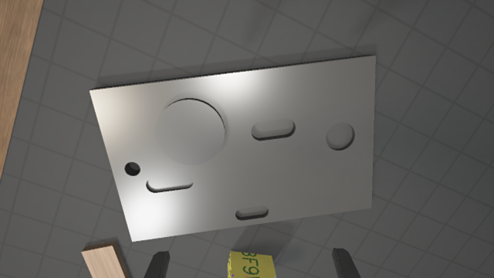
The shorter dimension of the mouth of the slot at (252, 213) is 0.4 inches.
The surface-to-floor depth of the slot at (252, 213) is 0.2 inches.
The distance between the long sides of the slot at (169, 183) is 0.5 inches.
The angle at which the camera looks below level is 72°.
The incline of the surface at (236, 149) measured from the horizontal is 0°.
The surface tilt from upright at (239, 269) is 0°.
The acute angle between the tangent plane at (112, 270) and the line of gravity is 90°.
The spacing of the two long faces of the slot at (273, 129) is 0.6 inches.
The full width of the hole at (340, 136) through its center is 0.9 inches.
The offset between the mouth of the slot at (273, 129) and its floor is 0.3 inches.
